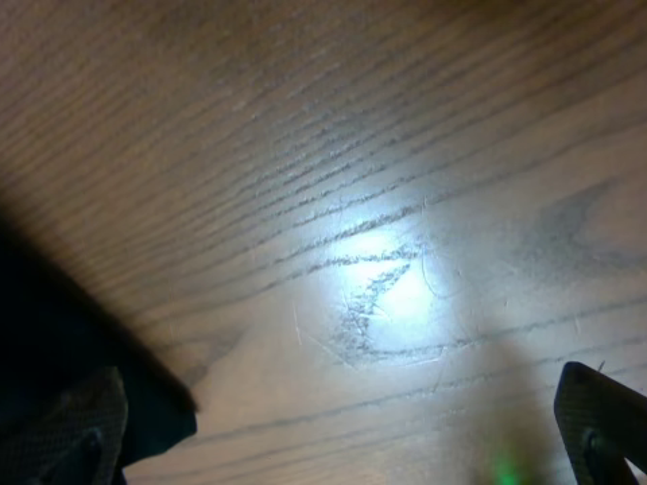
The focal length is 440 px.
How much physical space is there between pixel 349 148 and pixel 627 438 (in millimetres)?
116

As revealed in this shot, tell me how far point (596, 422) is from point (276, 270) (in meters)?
0.129

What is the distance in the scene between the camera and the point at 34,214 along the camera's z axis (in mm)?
188

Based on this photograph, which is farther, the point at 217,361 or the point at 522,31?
the point at 217,361

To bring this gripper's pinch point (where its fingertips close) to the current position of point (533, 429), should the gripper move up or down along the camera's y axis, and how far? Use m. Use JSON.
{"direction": "down", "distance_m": 0.056}

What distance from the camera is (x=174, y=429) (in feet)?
0.754

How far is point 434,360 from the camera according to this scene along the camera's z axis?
0.196m

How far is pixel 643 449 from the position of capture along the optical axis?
0.065 m

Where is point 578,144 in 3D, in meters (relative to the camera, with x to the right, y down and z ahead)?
(0.086, -0.033, 0.144)

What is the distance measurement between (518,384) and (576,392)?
0.124m

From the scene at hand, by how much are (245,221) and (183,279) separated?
0.140 ft

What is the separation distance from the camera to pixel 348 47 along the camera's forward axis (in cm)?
14.0

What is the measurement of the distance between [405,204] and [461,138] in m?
0.031

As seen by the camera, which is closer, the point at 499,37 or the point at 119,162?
the point at 499,37

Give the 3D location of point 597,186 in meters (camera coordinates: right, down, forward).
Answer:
(0.096, -0.020, 0.150)

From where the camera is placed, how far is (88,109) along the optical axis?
0.534 ft

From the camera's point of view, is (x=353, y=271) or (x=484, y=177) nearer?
(x=484, y=177)

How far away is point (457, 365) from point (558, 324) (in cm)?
4.7

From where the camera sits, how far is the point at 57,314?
206 millimetres

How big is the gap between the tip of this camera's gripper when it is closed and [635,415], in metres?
0.055

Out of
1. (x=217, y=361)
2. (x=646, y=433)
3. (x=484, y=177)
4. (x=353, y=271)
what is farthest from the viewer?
(x=217, y=361)

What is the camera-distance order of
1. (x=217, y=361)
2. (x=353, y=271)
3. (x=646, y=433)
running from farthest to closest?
1. (x=217, y=361)
2. (x=353, y=271)
3. (x=646, y=433)

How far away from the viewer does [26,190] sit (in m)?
0.183

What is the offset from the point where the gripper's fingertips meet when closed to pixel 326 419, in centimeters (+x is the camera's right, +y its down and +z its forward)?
(-0.1, 5.6, 12.8)

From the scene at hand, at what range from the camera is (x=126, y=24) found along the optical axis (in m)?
0.147

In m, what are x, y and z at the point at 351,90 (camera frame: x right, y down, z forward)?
(0.009, -0.051, 0.146)

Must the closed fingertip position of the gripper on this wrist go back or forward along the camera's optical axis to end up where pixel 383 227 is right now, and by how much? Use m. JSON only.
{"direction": "forward", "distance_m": 0.074}
